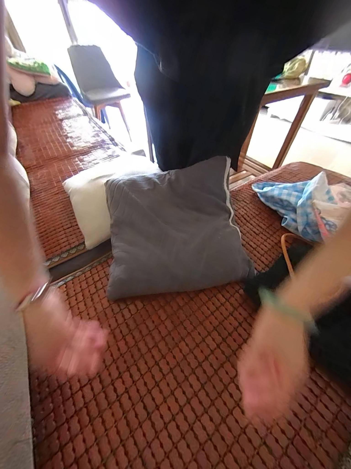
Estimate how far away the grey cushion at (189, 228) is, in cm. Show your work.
Endpoints: (106, 295), (253, 264)
True size ≈ 42.8 cm
Apparent size = √((253 − 106)² + (295 − 264)²) = 150 px
Focal length ≈ 170 px
Distance = focal length × true size ÷ apparent size = 170 × 42.8 ÷ 150 = 48.5 cm
